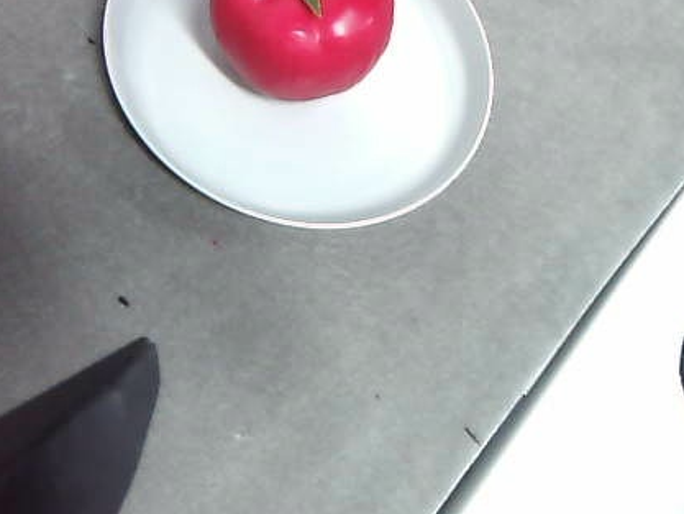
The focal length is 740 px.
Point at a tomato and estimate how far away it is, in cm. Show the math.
Position in the image: (300, 9)
Opposite edges: (210, 12), (392, 12)
Size in the image = 392 - 210 = 182 px
Real size ~ 7.9 cm
Distance = focal length * real size / size in the image = 740 * 7.9 / 182 = 32.1 cm
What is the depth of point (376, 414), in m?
0.320
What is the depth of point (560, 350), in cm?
36.3
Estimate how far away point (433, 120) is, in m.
0.383
